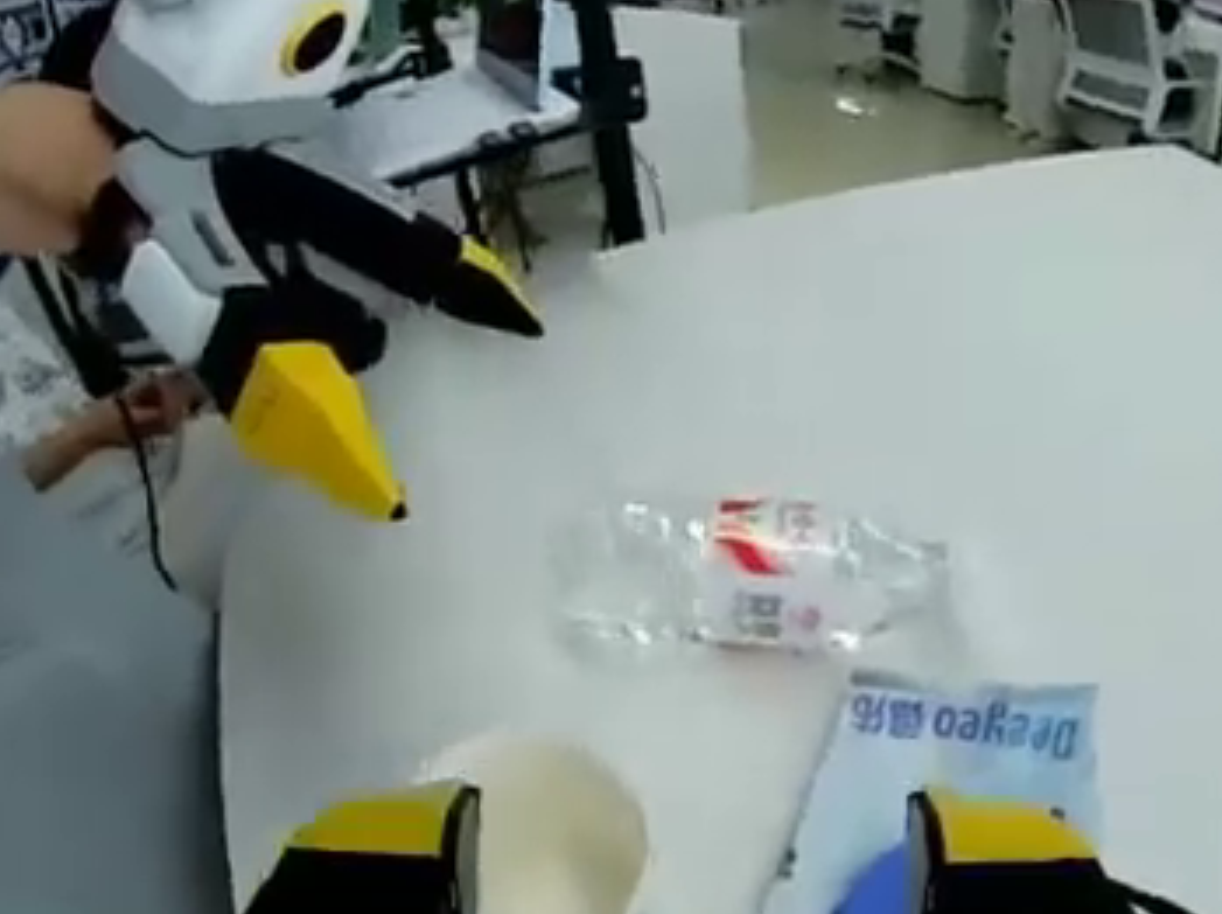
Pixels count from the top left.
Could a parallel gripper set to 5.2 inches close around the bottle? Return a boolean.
true
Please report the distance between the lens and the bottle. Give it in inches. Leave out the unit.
11.0
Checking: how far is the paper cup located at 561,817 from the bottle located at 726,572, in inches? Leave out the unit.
4.6
